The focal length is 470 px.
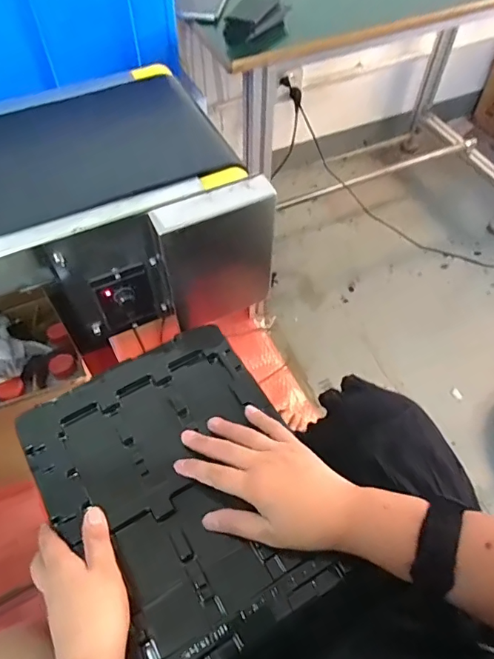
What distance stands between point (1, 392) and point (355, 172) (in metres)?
1.38

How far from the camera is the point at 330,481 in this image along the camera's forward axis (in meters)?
0.38

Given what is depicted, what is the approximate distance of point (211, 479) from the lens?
39.6cm

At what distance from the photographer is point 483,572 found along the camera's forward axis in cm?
31.8

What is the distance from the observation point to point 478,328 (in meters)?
1.35

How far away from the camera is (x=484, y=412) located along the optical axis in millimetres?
1199

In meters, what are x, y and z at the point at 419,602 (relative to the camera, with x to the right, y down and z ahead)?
(0.124, 0.196, 0.338)

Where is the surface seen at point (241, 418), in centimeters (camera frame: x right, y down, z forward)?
(-0.5, 8.7, 45.4)

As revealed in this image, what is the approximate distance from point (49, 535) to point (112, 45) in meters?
0.66

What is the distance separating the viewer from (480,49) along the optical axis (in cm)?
160.1

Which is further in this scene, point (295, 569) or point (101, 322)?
point (101, 322)

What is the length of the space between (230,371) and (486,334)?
3.602 feet

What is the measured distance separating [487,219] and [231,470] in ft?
4.76

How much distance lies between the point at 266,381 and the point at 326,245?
21.22 inches

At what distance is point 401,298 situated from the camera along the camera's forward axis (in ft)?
4.58

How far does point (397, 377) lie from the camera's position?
1.26 meters

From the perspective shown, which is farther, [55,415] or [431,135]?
[431,135]

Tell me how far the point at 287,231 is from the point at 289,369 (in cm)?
53.4

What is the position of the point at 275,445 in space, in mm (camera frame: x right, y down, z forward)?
(25, 101, 406)

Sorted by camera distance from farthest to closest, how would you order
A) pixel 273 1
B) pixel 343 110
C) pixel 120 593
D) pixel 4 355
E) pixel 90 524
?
pixel 343 110 → pixel 4 355 → pixel 273 1 → pixel 90 524 → pixel 120 593

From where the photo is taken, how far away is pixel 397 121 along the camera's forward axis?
1805 mm

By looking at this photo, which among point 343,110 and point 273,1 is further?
point 343,110

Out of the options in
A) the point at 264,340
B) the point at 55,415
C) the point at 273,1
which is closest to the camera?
the point at 55,415
